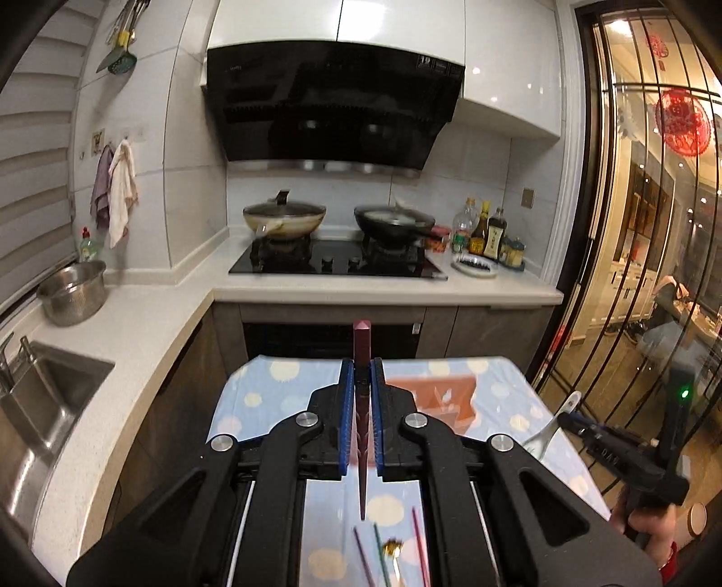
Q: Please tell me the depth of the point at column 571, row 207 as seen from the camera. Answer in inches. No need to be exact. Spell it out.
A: Thirty-four inches
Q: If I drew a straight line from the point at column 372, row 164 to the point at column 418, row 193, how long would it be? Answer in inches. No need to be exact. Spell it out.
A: Eleven inches
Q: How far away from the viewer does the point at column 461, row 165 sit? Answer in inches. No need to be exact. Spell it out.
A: Forty-nine inches
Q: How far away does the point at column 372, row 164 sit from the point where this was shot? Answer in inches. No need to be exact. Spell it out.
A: Forty-five inches
